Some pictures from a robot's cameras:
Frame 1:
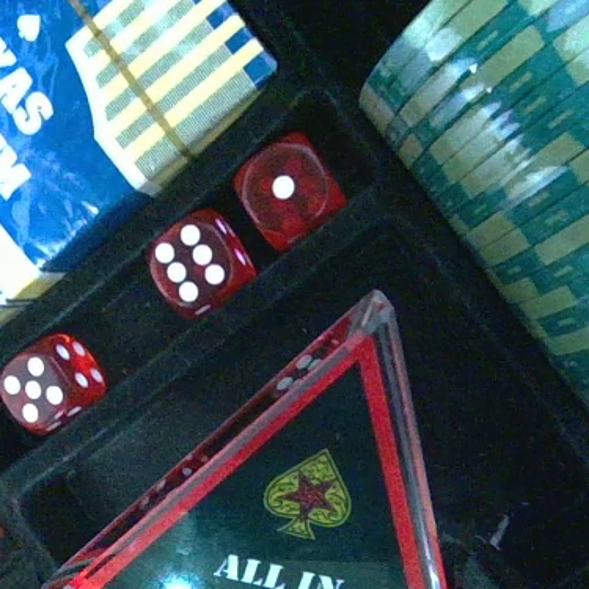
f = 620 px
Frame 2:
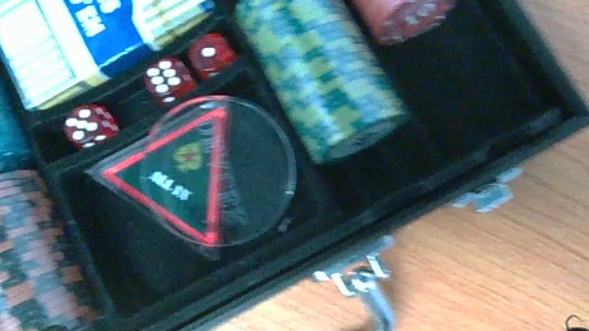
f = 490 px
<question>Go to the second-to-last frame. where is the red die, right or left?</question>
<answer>left</answer>
